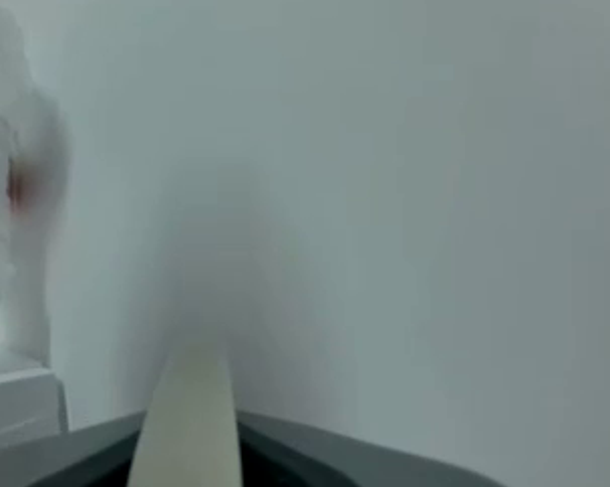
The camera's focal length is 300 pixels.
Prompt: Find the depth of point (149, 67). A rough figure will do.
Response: ~12 inches

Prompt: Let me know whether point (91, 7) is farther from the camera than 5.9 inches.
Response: yes

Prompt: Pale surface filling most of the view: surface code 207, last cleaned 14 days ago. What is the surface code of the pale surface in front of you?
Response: It is 207.

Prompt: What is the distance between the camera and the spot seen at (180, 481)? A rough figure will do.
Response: ~2 inches

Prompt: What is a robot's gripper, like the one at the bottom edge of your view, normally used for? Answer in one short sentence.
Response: It is normally used for grasping and holding objects.

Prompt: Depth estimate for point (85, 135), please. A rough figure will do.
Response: ~12 inches

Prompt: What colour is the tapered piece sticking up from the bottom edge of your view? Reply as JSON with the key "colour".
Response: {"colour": "cream"}

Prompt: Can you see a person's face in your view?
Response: No, there isn't one.

